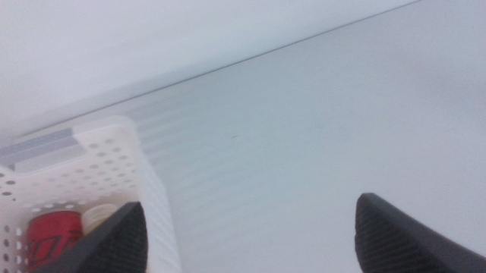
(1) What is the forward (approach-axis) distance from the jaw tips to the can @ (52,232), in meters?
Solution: approximately 0.209 m
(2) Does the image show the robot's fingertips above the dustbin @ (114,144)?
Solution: no
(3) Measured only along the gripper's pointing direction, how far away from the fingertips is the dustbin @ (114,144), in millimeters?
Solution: approximately 194 mm
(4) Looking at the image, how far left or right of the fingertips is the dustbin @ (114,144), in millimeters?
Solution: 122 mm left
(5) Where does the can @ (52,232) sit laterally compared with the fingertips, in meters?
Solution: 0.206 m left
